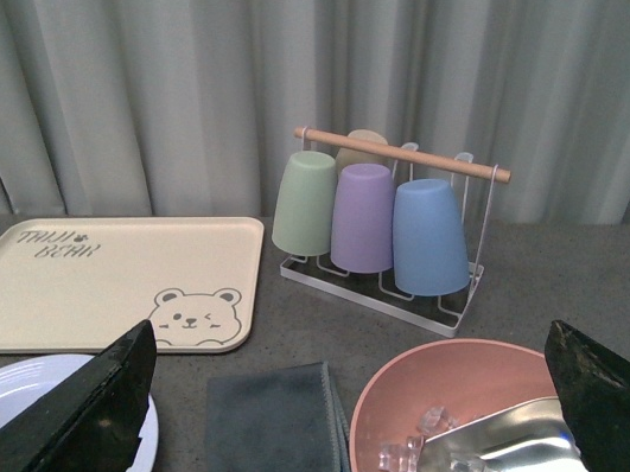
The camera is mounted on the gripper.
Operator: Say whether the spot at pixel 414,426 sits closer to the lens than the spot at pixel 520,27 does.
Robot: Yes.
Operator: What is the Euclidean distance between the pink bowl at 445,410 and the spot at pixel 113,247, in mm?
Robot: 501 millimeters
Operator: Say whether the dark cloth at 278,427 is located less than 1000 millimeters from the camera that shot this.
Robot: Yes.
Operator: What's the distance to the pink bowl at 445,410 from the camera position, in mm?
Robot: About 386 millimeters from the camera.
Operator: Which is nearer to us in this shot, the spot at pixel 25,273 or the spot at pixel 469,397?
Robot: It's the spot at pixel 469,397.
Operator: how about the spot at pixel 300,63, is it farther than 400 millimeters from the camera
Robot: Yes.
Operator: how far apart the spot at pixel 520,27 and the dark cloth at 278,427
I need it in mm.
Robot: My estimate is 593 millimeters.
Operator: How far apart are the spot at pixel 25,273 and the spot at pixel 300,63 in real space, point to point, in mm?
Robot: Straight line: 466 millimeters.
